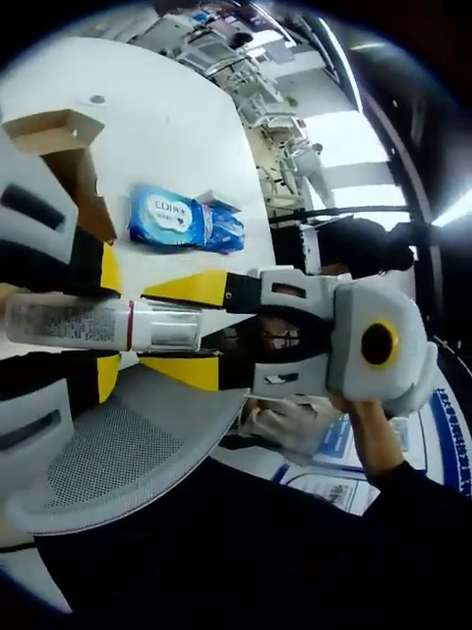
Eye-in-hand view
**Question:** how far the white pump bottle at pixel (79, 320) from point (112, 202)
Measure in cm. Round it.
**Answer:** 31 cm

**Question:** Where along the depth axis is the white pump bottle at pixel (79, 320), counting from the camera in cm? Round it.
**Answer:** 8 cm

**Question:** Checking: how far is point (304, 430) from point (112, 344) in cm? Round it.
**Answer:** 84 cm

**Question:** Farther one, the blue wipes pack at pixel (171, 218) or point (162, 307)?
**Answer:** the blue wipes pack at pixel (171, 218)

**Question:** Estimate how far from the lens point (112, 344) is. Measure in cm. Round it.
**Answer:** 10 cm

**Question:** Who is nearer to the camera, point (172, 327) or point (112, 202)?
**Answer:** point (172, 327)

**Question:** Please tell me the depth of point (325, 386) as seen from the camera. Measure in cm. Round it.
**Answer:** 13 cm

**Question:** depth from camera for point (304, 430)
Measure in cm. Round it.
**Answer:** 70 cm

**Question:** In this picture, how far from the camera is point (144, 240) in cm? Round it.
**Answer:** 34 cm

